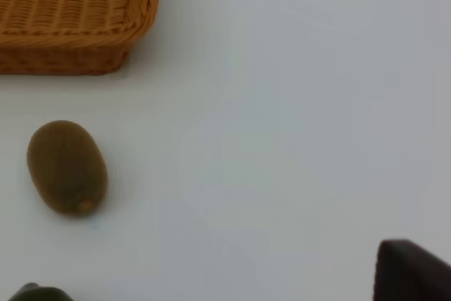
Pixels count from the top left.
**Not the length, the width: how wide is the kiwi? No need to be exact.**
About 0.05 m.

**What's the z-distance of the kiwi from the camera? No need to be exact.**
About 0.42 m.

